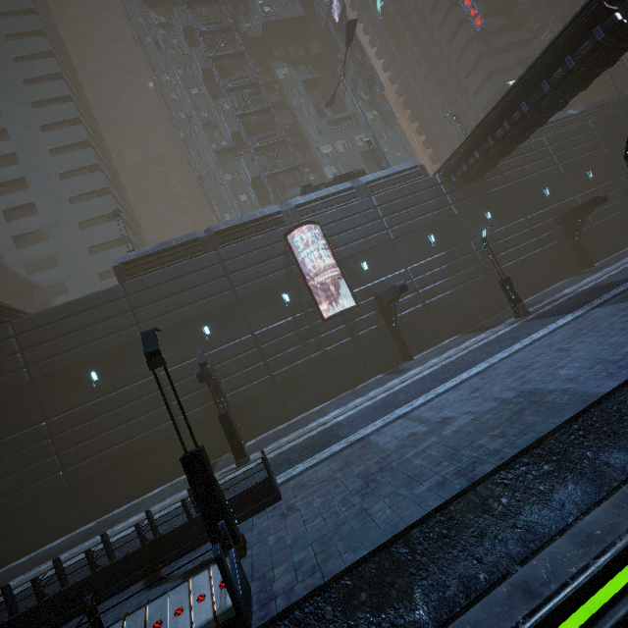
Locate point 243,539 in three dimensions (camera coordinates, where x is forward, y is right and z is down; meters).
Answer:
(7.15, -1.60, 5.13)

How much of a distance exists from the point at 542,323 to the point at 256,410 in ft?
52.8

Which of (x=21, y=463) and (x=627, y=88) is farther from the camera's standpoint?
(x=627, y=88)

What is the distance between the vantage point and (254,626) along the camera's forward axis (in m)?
4.82

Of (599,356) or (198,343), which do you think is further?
(198,343)

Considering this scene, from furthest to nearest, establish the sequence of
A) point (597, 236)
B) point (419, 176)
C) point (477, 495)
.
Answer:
point (597, 236) → point (419, 176) → point (477, 495)

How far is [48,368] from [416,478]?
2018cm

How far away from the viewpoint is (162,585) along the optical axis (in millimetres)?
7227

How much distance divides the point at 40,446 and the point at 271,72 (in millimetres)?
46316

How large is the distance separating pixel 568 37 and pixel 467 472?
21.5m

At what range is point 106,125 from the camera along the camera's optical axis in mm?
71875

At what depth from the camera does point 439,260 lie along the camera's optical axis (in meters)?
23.5

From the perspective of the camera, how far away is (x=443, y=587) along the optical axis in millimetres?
4891

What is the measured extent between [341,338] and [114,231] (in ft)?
92.4

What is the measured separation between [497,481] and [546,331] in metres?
10.3

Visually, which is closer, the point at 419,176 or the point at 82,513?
the point at 82,513

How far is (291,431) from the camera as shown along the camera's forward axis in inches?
650

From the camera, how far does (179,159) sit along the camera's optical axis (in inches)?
2655

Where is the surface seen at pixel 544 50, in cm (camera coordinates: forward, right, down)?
(1554, 1139, -1304)

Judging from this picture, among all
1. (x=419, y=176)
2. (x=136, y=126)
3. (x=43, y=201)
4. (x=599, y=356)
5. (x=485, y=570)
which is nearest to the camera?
(x=485, y=570)

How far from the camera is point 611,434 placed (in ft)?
20.4

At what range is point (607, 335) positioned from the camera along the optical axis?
9.89 meters

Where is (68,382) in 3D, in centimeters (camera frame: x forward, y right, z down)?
(1780, -1393, 387)
